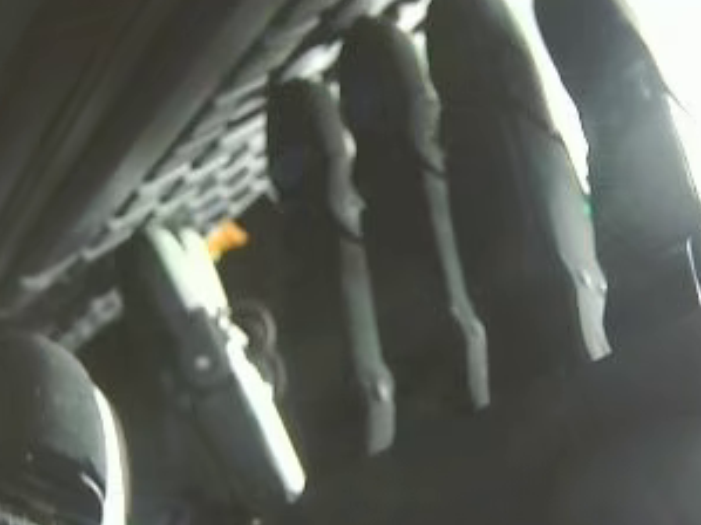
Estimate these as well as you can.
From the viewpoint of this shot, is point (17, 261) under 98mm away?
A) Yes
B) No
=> B
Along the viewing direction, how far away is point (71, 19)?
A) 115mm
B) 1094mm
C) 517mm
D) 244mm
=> A
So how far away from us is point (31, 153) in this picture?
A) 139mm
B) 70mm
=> A
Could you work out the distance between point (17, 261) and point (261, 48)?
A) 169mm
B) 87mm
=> B
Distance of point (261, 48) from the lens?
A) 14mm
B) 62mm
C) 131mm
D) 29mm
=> C
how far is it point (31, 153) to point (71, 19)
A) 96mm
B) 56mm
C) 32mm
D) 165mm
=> C
